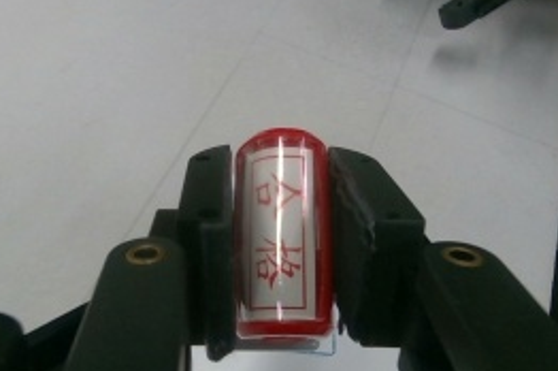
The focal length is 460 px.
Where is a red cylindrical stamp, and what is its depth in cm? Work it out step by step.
Pixel: (282, 235)
Opposite edges: (283, 128), (283, 340)
Size in pixels = 340 - 128 = 212 px
True size ≈ 4.8 cm
Depth = focal length · true size / size in pixels = 460 · 4.8 / 212 = 10.4 cm
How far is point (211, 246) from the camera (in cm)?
8.4
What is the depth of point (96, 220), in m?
0.224
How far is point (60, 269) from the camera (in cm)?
21.1
